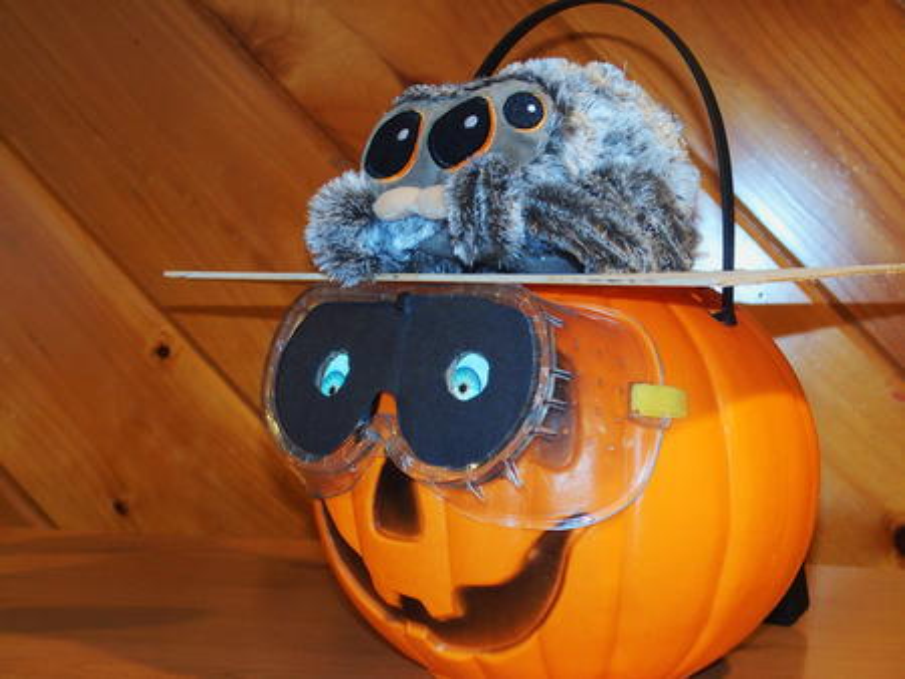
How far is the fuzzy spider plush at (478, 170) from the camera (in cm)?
60.5
